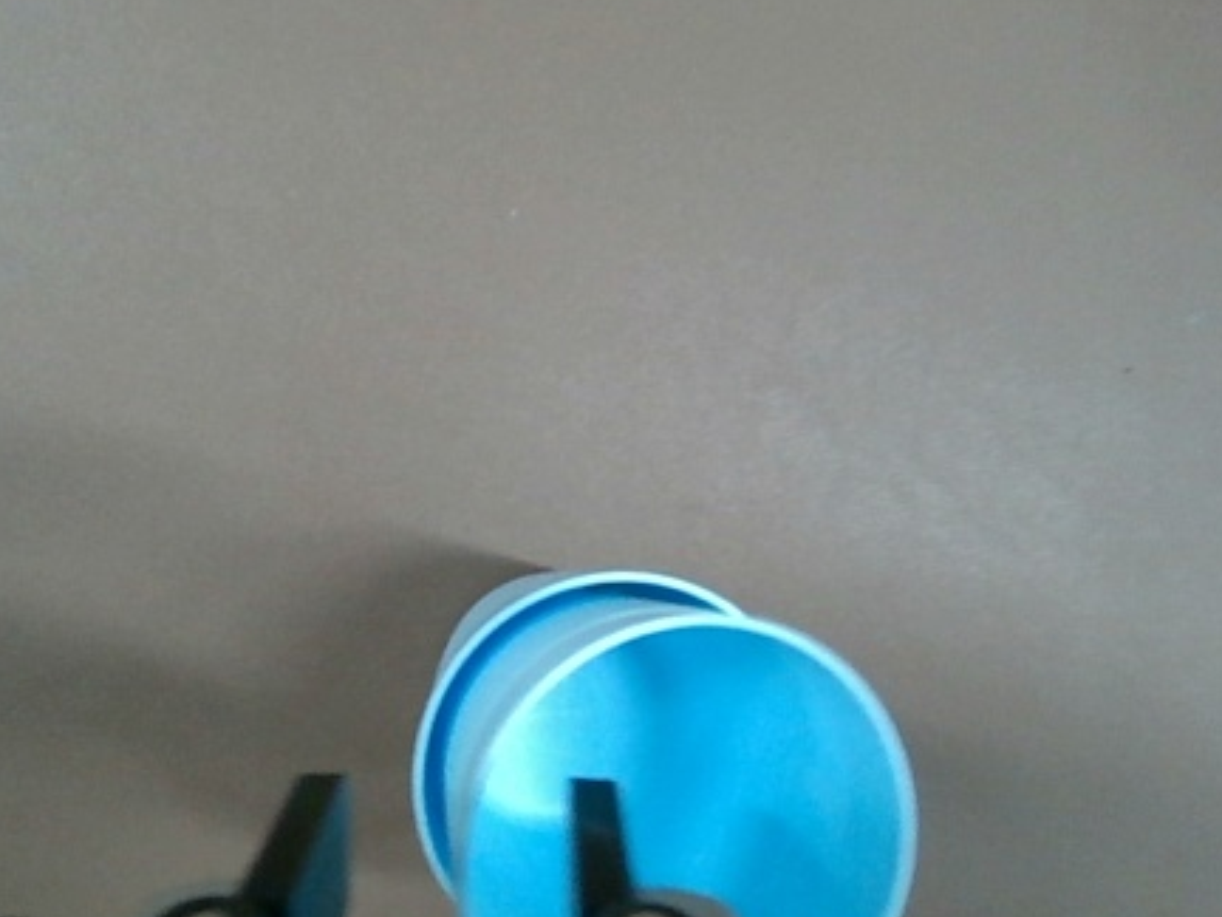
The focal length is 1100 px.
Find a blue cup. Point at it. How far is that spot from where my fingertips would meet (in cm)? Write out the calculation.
Where the fingertips would meet: at (455, 879), depth ≈ 16.4 cm
Blue cup: at (756, 762), depth ≈ 23.7 cm
Ahead = object depth − fingertip depth = 23.7 − 16.4 = 7.3 cm
Right of the fingertips ≈ 6.1 cm
Down from the fingertips ≈ 0.2 cm
Distance = √(ahead² + right² + down²) = √(7.3² + 6.1² + 0.2²) = 9.5 cm
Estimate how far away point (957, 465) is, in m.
0.297
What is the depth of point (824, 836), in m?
0.212
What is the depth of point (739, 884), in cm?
22.1
